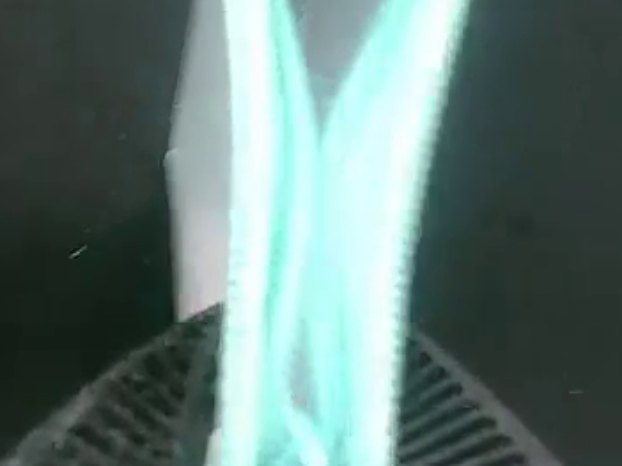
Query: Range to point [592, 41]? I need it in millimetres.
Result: Around 395 mm.
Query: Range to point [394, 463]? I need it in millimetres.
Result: Around 95 mm.
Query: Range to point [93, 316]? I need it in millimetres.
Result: Around 274 mm.
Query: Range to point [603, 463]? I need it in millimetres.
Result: Around 330 mm.
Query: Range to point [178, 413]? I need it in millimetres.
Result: Around 104 mm.
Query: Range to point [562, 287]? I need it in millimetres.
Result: Around 347 mm.
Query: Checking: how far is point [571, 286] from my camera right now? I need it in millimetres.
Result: 349 mm.
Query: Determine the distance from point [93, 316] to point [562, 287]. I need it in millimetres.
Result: Close to 196 mm.
